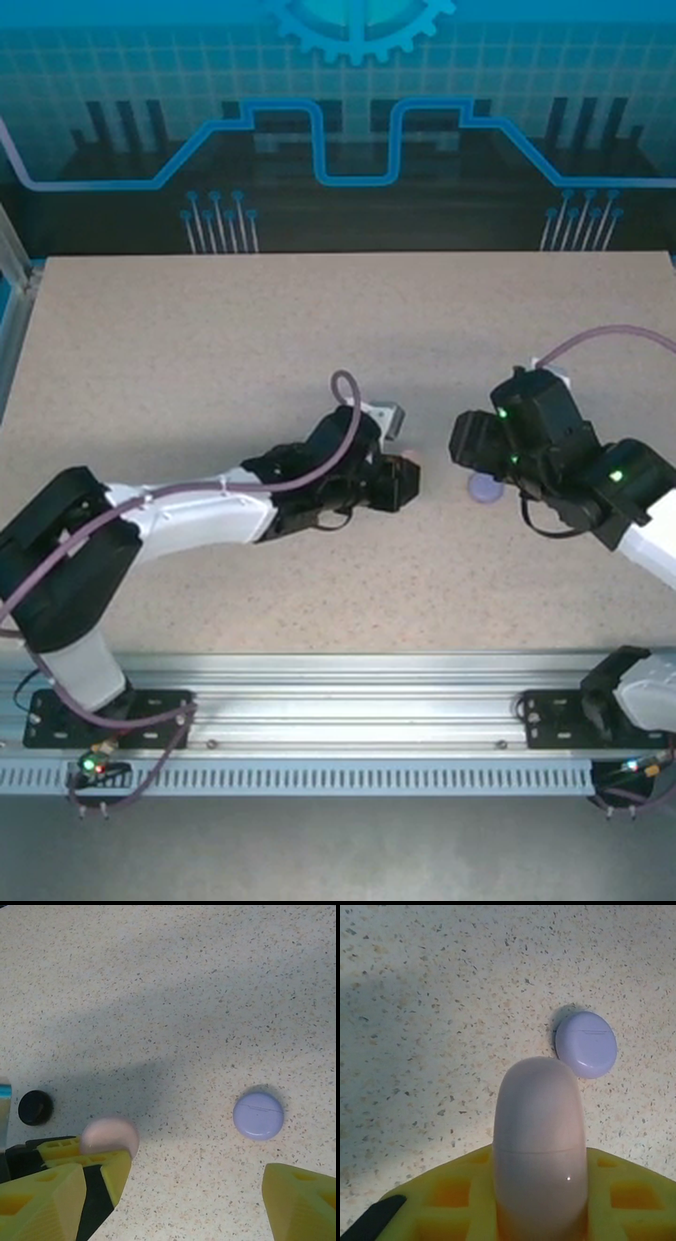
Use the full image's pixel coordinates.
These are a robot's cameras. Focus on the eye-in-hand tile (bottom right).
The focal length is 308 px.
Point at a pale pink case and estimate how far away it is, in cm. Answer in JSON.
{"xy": [540, 1139], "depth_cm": 5.9}
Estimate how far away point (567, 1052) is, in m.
0.208
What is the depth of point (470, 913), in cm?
21.4
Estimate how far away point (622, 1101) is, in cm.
24.1
